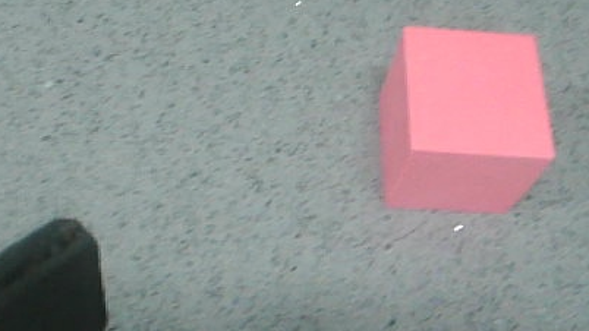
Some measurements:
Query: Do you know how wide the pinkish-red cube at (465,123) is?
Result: 7.7 cm
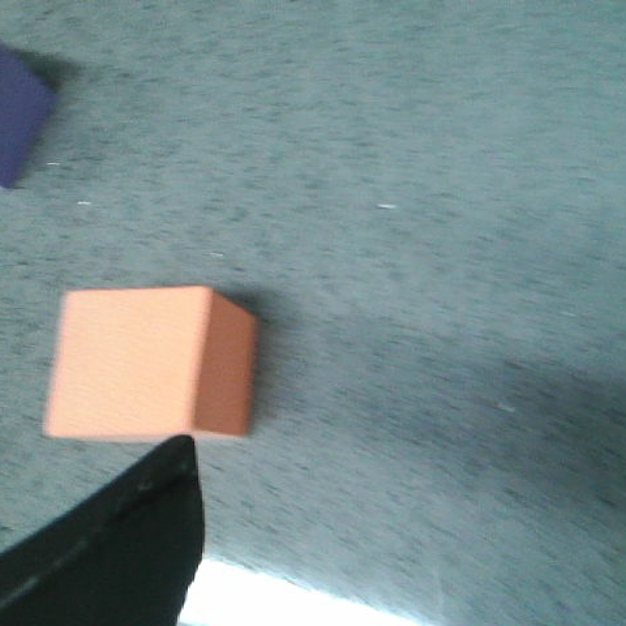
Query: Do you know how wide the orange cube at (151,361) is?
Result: 8.3 cm
